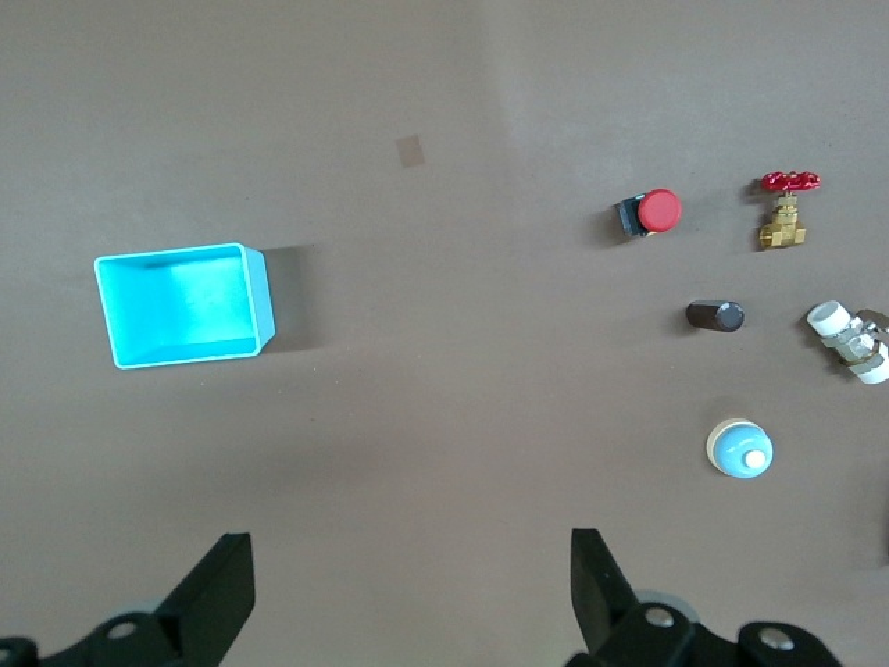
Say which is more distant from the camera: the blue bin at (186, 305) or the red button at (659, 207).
the blue bin
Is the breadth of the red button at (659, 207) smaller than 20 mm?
no
